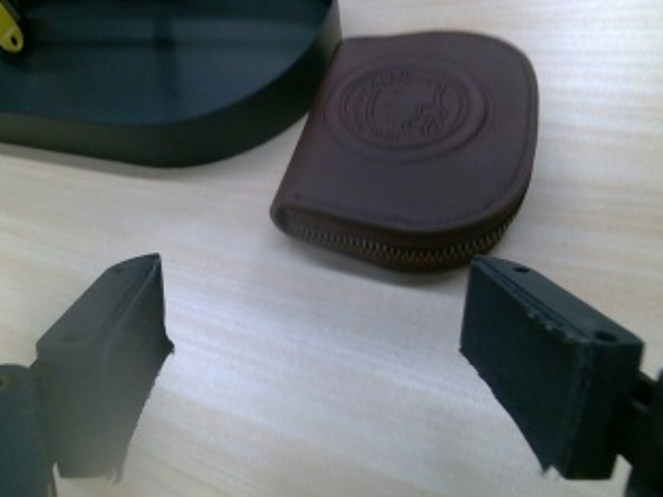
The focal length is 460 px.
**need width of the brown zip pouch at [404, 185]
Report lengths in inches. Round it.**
Around 3 in.

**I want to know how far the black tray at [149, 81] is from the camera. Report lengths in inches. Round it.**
Around 10 in.

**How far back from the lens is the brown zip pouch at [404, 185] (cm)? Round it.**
Around 16 cm.

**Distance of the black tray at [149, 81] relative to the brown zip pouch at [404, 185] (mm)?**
Around 175 mm.

